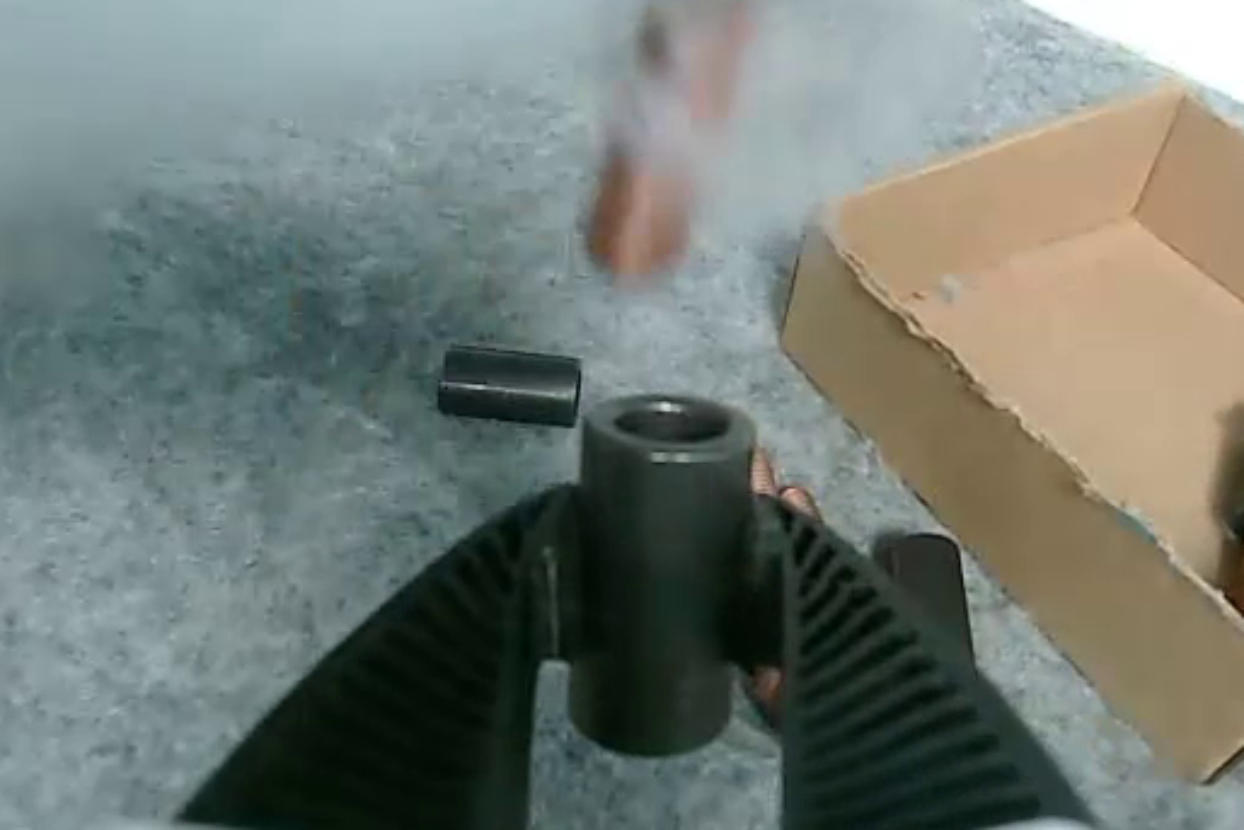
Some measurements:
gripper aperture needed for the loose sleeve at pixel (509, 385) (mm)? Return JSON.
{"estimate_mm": 20}
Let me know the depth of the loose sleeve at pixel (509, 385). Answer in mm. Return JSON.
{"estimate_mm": 287}
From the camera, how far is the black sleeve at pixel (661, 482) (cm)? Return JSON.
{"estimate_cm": 11.3}
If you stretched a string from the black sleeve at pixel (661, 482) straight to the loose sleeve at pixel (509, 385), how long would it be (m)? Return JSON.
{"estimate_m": 0.181}
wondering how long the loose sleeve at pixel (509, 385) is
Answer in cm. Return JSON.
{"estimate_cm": 3.6}
